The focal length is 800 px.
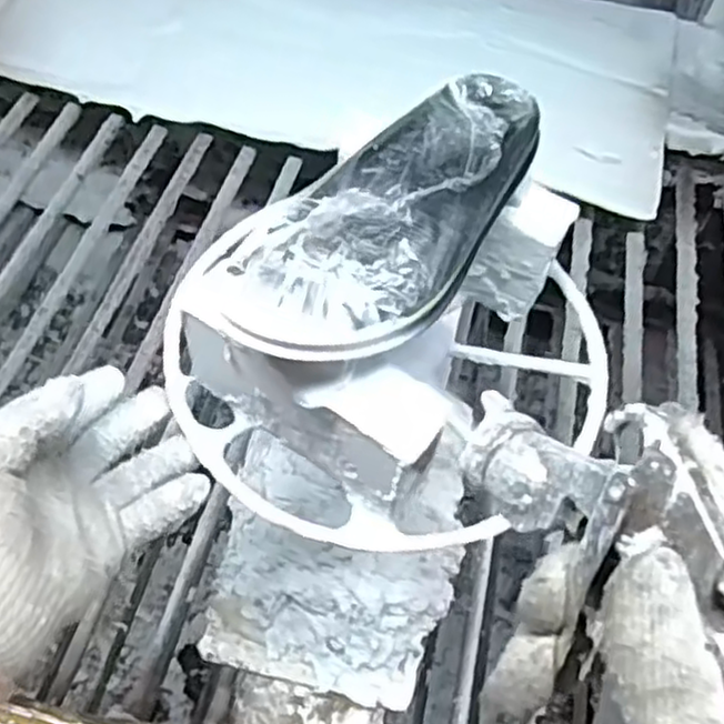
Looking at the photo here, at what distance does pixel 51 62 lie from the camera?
43.56 inches

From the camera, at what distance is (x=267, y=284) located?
0.368 m

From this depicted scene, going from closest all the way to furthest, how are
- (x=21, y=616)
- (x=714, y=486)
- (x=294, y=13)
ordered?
(x=714, y=486)
(x=21, y=616)
(x=294, y=13)

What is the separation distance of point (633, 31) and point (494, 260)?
35.74 inches

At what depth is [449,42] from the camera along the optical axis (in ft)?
3.745

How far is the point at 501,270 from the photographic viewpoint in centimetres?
51.0

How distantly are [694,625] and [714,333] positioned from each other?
0.914 m

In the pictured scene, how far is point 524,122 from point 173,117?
0.755m

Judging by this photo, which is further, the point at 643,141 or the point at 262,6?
the point at 262,6

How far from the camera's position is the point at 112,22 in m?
1.174

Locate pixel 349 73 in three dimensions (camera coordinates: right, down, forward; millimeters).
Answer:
(-18, -410, 1135)

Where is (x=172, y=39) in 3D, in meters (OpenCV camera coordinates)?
(-0.278, -0.474, 1.165)

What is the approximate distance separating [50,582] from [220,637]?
26.7 cm

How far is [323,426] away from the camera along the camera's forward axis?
0.415 meters

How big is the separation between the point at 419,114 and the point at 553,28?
2.757ft

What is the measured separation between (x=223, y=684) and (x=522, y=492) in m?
0.489

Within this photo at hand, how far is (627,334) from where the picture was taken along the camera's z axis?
0.961 m

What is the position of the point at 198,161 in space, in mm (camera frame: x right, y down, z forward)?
(-223, -272, 1080)

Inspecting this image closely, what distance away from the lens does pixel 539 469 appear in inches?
10.85

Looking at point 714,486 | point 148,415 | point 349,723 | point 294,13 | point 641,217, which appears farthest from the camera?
point 294,13

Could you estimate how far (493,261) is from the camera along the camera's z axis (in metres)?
0.507

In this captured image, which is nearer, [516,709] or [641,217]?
[516,709]

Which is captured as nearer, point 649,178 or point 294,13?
point 649,178
